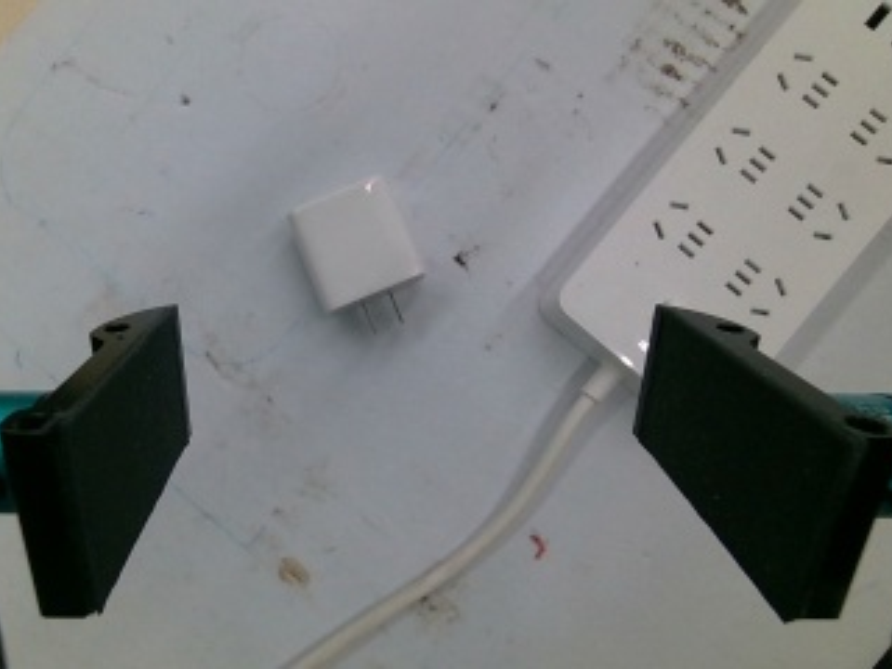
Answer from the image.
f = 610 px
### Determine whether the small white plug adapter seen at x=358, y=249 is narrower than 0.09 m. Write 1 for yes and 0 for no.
1

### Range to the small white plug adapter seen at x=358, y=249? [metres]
around 0.263 m

